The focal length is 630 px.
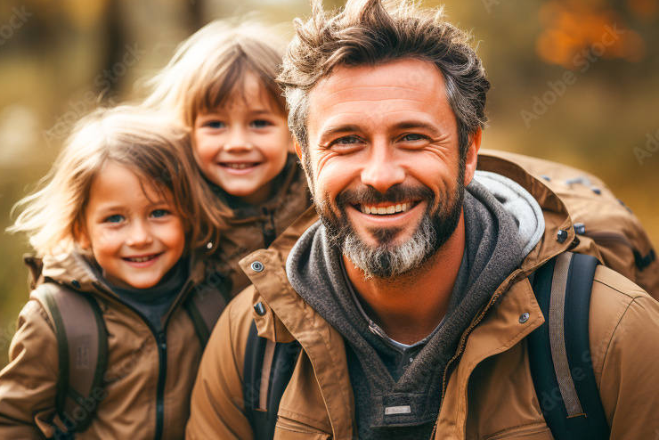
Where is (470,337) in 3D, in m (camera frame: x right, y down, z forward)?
(0.49, 0.41, 2.17)

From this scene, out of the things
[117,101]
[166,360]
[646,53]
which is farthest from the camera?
[646,53]

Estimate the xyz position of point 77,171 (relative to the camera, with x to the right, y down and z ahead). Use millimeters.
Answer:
(-1237, -237, 3099)

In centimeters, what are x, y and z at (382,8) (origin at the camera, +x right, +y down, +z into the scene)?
(21, -83, 250)

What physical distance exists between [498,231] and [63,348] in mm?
1966

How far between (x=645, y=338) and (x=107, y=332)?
7.32 ft

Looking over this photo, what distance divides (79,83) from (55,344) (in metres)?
11.8

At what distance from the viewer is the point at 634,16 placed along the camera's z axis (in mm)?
12843

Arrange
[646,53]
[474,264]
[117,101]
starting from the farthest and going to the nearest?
[646,53] > [117,101] > [474,264]

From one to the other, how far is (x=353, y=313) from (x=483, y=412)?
616 mm

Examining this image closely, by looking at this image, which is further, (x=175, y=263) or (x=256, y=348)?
(x=175, y=263)

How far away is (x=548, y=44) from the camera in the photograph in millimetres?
13852

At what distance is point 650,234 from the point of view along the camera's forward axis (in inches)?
383

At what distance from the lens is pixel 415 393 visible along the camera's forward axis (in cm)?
228

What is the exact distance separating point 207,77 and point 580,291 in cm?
219

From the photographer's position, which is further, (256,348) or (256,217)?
(256,217)

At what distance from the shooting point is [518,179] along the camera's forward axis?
282 cm

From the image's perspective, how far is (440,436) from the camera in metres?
2.14

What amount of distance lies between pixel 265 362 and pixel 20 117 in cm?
1054

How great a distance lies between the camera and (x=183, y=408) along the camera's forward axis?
114 inches

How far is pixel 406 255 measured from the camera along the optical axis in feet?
7.73

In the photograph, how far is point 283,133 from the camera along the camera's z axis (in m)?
3.46

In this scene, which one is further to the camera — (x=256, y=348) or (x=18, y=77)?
(x=18, y=77)
